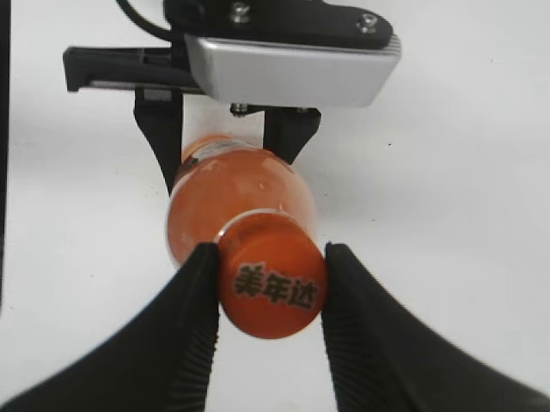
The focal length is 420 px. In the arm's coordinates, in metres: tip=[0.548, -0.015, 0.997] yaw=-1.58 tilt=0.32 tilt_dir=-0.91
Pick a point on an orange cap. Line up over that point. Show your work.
Orange cap: pixel (272, 286)
Going straight down, the gripper lands at: (272, 278)
Gap right in the image ≈ -0.004 m
Gap up in the image ≈ 0.005 m
Image right, in the arm's axes = (cos(yaw), sin(yaw)) = (cos(-1.58), sin(-1.58)) = (-0.009, -1.000)
Image up, in the arm's axes = (-sin(yaw), cos(yaw)) = (1.000, -0.009)
Move = gap right × image right + gap up × image up = -0.004 × (-0.009, -1.000) + 0.005 × (1.000, -0.009) = (0.005, 0.004) m
Goal = tip + move = (0.548, -0.015) + (0.005, 0.004) = (0.553, -0.011) m
Distance to move = √(0.005² + 0.004²) = 0.006 m
Lined up to begin with (within 0.02 m)? 0.006 < 0.02, so yes
